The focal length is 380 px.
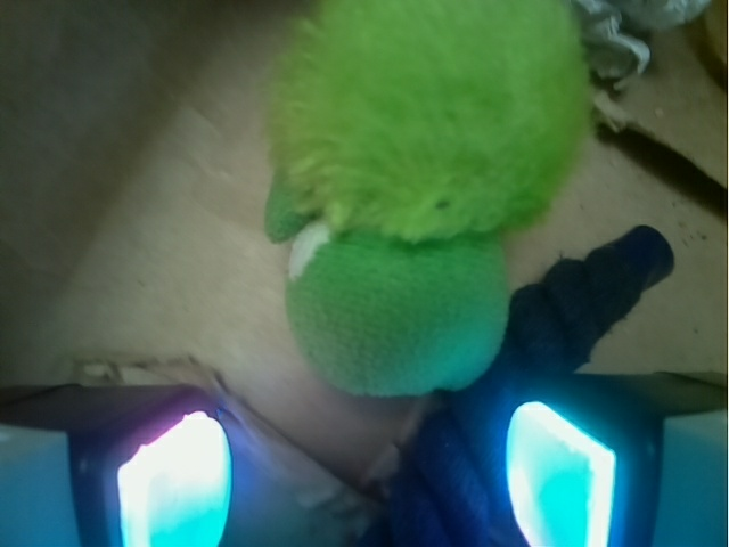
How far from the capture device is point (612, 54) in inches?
3.68

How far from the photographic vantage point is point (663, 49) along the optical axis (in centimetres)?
10.0

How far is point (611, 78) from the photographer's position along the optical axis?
97 millimetres
